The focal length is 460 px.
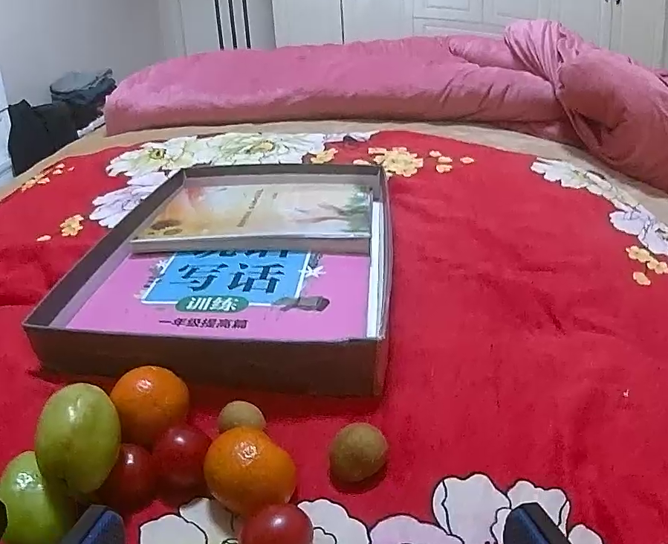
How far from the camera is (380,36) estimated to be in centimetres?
246.8

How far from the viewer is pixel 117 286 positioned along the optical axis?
33.3cm

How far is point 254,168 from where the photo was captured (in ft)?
1.61

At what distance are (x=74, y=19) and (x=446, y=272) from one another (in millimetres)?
2768

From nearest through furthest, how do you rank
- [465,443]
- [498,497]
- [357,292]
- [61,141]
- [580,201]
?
[498,497] → [465,443] → [357,292] → [580,201] → [61,141]

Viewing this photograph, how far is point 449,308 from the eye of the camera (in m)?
0.29

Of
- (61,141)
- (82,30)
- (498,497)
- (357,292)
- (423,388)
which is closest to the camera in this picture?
(498,497)

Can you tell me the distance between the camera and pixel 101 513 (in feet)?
0.28

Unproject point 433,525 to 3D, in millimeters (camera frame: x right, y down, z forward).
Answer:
(42, 101, 162)

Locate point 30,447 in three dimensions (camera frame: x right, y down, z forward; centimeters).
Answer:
(-17.0, 8.8, 19.9)

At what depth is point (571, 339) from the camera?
0.871 feet

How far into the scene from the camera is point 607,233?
381 mm

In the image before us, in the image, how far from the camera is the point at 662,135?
0.53 meters

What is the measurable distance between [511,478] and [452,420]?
4.3 cm

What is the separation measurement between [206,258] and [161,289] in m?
0.05

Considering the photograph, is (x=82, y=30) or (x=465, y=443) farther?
(x=82, y=30)

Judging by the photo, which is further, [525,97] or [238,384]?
[525,97]

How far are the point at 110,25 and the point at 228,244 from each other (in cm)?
291.5

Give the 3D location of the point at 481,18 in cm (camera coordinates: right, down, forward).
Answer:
(84.9, -154.4, 230.8)

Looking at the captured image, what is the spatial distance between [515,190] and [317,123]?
43.4 cm

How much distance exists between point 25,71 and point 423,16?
7.020 feet

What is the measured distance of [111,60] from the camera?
97.48 inches

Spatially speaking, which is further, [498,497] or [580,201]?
[580,201]
